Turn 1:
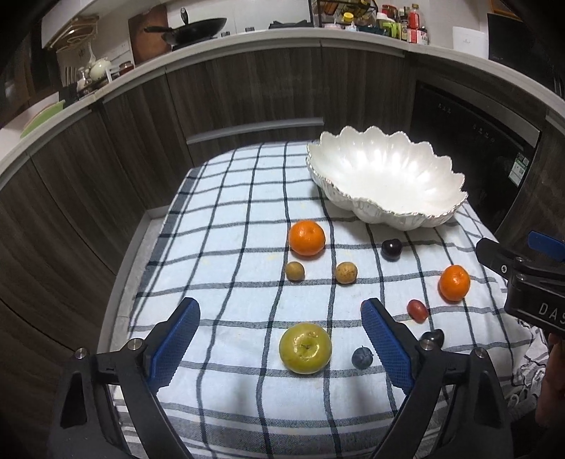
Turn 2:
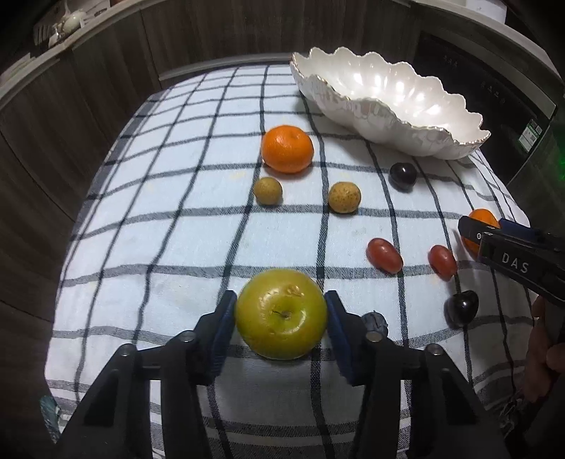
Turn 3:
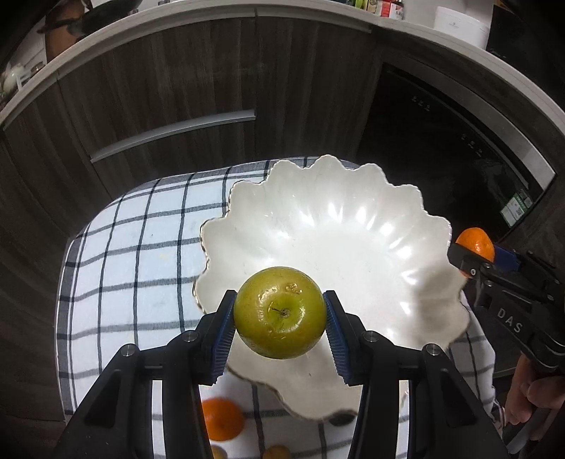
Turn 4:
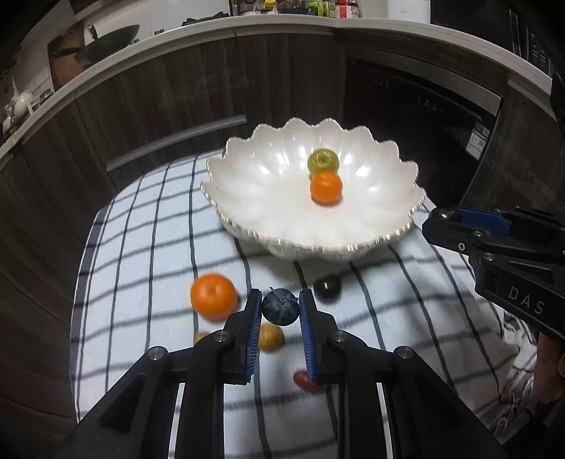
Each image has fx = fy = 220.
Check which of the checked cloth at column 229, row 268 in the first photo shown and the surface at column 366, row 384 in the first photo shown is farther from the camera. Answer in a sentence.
The checked cloth at column 229, row 268 in the first photo shown is the farther one.
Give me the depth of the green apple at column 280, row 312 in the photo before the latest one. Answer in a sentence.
Its depth is about 9.0 centimeters.
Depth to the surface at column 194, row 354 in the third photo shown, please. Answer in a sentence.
It's about 6.5 centimeters away.
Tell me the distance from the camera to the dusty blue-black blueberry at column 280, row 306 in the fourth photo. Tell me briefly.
Looks like 11.3 centimeters.
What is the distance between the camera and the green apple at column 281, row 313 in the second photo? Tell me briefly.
Around 9.1 centimeters.
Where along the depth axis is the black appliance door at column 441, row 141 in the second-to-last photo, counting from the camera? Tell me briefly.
Around 39.4 centimeters.
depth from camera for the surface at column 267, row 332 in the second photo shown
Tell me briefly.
Roughly 8.7 centimeters from the viewpoint.
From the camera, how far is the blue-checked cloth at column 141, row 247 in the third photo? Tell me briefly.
24.9 centimeters, roughly.
